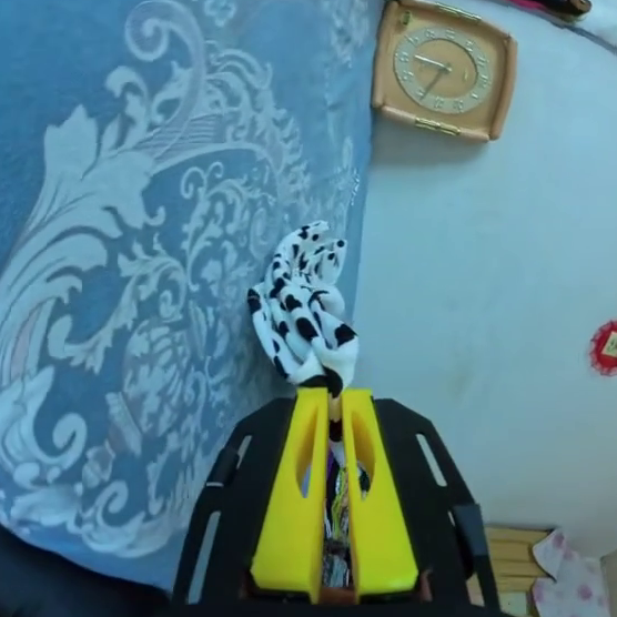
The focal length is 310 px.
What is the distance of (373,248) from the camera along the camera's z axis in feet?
3.75

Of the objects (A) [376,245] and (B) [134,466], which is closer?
(B) [134,466]

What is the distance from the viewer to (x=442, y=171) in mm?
967

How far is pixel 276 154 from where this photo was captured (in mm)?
341

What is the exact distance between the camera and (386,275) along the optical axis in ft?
3.85

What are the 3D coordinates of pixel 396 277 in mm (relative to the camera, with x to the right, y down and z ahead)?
(328, -124, 1168)

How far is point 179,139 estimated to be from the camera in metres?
0.18

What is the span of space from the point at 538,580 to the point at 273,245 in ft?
8.64

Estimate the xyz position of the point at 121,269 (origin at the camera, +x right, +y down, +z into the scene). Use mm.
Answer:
(-99, -26, 154)

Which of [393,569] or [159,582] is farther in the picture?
[159,582]

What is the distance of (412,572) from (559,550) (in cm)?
281.6

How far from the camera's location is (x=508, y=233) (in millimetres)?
977

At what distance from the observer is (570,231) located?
35.11 inches

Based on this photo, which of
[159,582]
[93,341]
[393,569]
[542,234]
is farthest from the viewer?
[542,234]

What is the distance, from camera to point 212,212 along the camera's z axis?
0.792 ft

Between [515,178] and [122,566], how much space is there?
4.205ft

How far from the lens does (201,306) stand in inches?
9.67

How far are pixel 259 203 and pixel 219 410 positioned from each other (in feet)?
0.69

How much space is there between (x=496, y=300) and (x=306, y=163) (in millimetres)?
975

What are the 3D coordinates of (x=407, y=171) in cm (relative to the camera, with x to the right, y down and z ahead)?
(31.6, -47.6, 100.1)

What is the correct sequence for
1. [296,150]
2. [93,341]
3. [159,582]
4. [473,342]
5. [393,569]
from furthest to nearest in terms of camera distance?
[473,342], [296,150], [159,582], [93,341], [393,569]

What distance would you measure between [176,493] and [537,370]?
1465mm

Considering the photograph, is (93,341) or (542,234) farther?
(542,234)
